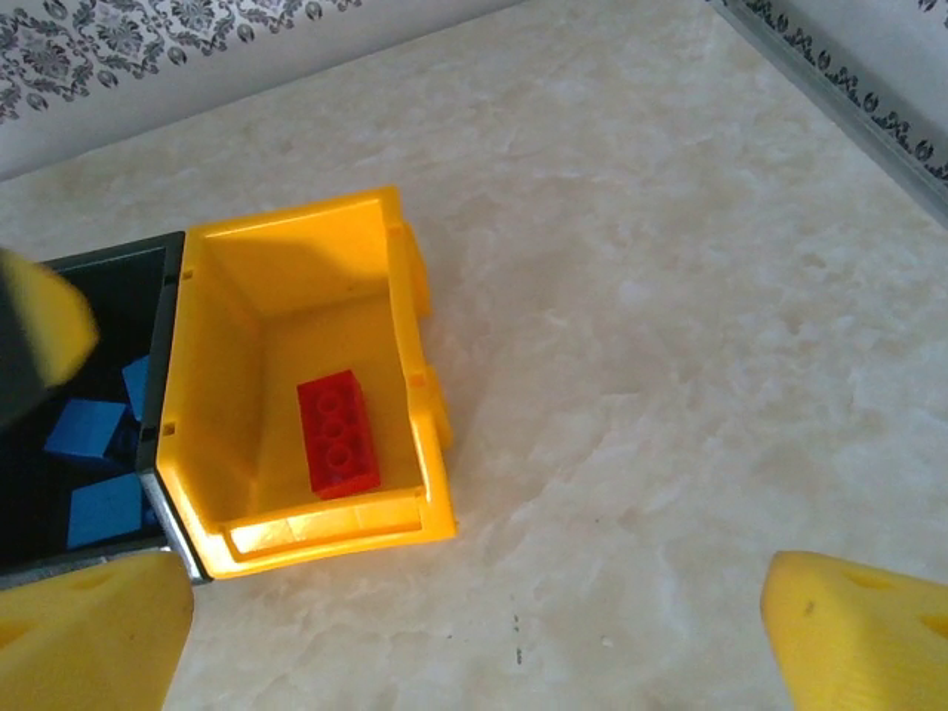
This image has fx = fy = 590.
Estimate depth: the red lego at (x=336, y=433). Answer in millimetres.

314 millimetres.

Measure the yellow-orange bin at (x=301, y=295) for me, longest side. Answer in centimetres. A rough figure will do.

18 centimetres.

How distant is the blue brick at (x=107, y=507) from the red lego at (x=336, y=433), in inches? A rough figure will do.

5 inches.

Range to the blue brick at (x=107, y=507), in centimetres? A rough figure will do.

29 centimetres.

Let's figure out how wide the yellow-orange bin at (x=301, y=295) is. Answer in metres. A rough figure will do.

0.12 metres.

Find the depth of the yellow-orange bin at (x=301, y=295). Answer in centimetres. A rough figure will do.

37 centimetres.

